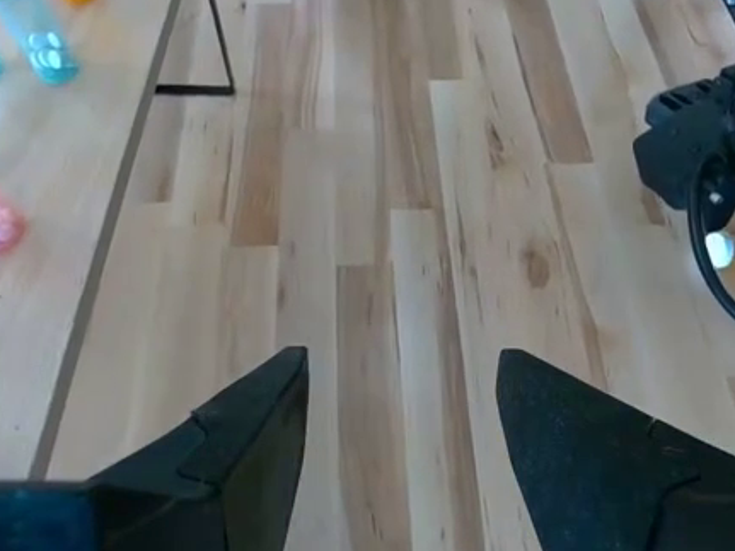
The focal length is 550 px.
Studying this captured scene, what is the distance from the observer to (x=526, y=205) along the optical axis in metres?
0.452

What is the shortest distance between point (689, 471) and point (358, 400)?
1.067 feet

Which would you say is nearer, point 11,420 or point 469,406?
point 11,420

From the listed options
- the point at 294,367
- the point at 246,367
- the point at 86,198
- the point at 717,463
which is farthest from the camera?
the point at 246,367

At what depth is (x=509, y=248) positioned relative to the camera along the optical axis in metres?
0.433

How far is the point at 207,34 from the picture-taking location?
1.784ft

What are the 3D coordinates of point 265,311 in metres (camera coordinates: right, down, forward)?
(-0.075, 0.026, 0.407)

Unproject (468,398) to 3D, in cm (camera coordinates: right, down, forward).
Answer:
(6.9, 8.4, 37.9)

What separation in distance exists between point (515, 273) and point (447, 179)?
0.326 ft

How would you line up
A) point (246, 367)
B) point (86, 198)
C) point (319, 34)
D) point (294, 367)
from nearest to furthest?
point (294, 367)
point (86, 198)
point (246, 367)
point (319, 34)

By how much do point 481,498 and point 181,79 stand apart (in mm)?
443

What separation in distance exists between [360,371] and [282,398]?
1.021ft

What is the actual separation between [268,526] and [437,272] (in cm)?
35.9

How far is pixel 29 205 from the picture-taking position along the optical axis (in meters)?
0.270

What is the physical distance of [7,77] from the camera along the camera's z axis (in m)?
0.310

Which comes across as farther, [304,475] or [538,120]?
[538,120]

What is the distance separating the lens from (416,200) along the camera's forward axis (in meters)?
0.453

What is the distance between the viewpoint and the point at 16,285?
0.249 meters

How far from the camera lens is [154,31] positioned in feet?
1.080

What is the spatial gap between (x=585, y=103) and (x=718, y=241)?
0.172 m

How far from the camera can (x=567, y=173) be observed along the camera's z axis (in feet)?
1.533

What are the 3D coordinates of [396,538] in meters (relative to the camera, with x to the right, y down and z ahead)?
(0.018, 0.162, 0.338)

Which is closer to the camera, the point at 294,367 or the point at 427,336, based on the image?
the point at 294,367
